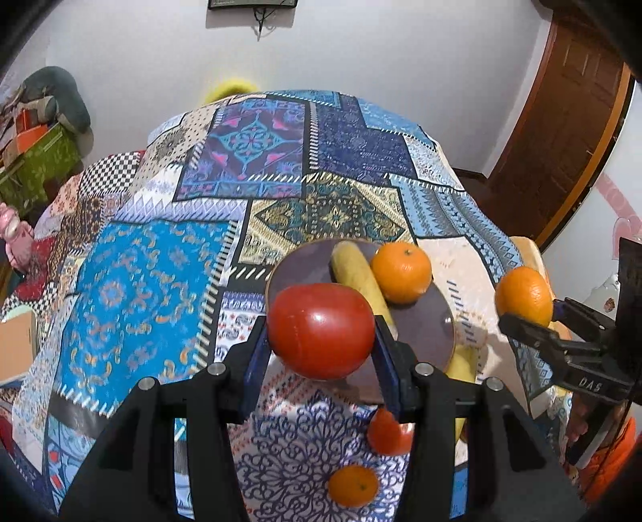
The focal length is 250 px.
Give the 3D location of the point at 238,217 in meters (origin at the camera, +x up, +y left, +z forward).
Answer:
(0.054, 0.110, 0.307)

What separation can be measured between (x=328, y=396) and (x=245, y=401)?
0.429 ft

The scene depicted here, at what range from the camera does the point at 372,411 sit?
0.171 meters

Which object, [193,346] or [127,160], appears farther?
[127,160]

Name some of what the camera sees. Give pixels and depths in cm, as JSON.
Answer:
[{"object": "banana", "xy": [357, 273], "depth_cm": 22.8}, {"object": "red tomato", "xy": [321, 329], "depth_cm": 9.2}, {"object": "mandarin", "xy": [401, 271], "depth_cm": 22.9}]

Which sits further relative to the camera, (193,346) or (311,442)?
(193,346)

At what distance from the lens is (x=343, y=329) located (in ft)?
0.308

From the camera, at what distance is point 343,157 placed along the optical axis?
0.404m

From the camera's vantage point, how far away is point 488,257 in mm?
302

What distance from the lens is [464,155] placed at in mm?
1687

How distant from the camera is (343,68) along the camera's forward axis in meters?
1.015

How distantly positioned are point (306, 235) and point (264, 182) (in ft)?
0.392

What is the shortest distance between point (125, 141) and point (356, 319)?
1.526 m

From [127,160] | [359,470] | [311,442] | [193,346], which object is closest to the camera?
[359,470]

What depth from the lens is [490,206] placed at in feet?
5.634

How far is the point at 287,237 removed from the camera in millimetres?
290

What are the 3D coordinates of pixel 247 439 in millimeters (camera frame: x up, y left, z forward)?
(-132, 54, 139)

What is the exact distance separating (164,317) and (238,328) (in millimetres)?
74
